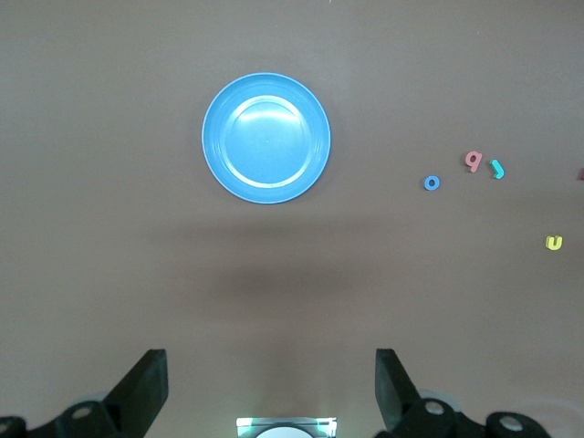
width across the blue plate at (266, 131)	19.7 centimetres
